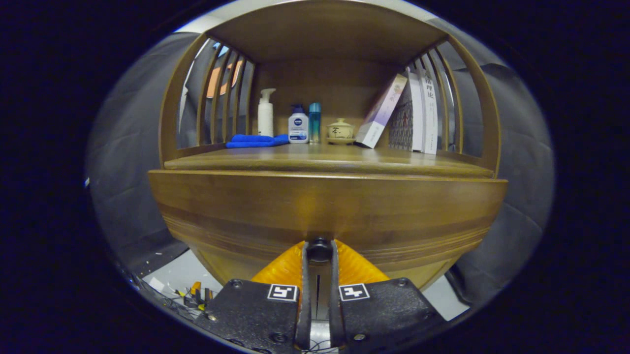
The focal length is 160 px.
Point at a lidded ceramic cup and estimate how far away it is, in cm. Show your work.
Position in the image: (340, 131)
Edges: (327, 130), (354, 131)
Size in pixels = sqrt((354 - 327)^2 + (131 - 130)^2) = 27 px
True size: about 7.2 cm
Depth = focal length * true size / size in pixels = 160 * 7.2 / 27 = 42.7 cm
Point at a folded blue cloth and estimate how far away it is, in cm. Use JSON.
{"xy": [256, 141], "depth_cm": 35.3}
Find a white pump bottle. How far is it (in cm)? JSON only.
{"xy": [266, 113], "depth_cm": 39.5}
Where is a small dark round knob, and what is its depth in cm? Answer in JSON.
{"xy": [320, 250], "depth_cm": 12.9}
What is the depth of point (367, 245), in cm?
15.2
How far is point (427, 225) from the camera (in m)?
0.143
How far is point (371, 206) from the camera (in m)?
0.140
